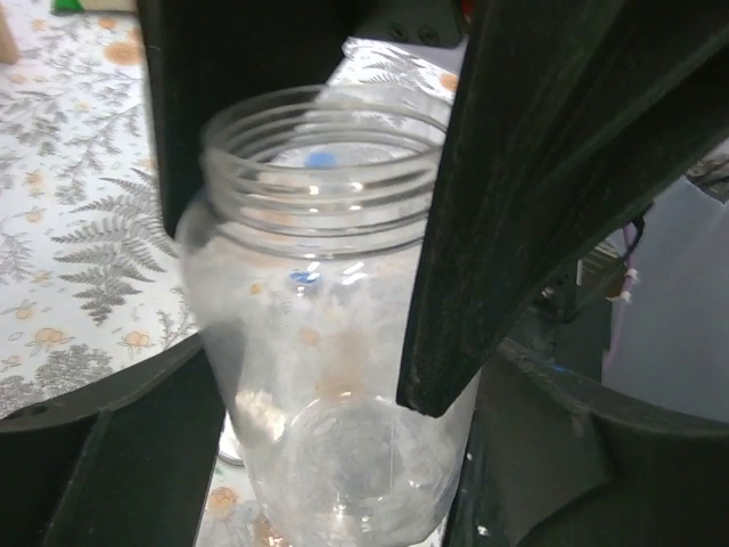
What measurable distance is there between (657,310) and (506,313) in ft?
1.742

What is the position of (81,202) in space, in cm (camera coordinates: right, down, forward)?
(-23.7, -6.5, 38.2)

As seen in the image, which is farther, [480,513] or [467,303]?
[480,513]

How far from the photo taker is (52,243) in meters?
0.357

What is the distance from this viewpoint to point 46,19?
481mm

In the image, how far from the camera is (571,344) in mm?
437

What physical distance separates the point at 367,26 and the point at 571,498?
0.406 ft

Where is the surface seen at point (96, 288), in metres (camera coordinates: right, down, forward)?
(-0.204, 0.009, 0.348)

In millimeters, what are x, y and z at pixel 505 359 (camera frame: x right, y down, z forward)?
(38, 21, 113)

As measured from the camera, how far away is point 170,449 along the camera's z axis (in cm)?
9.9

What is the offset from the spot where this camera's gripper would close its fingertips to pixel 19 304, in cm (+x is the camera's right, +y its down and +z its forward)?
(-24.8, 0.2, 17.8)

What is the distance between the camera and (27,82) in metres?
0.432

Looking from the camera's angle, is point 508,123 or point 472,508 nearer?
point 508,123

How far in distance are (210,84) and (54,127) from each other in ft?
1.343

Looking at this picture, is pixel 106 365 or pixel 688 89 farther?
pixel 106 365

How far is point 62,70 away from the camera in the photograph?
45.1 cm

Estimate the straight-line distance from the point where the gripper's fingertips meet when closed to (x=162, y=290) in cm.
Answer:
26.3

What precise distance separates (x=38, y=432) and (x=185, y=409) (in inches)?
1.98

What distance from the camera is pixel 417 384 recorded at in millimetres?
68

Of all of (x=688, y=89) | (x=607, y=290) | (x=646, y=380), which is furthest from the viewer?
(x=607, y=290)

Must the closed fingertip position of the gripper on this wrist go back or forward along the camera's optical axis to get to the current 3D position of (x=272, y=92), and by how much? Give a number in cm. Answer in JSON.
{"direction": "back", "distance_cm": 3.2}

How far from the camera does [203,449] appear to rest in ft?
0.394

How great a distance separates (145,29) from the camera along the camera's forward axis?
9.3 centimetres

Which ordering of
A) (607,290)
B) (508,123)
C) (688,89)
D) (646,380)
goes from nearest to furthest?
1. (508,123)
2. (688,89)
3. (646,380)
4. (607,290)

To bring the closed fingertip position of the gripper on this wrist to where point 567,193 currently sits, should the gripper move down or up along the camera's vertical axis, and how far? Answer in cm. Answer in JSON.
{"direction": "up", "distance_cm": 3.2}

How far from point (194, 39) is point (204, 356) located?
0.252ft

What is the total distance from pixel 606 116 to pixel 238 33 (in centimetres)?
8.3
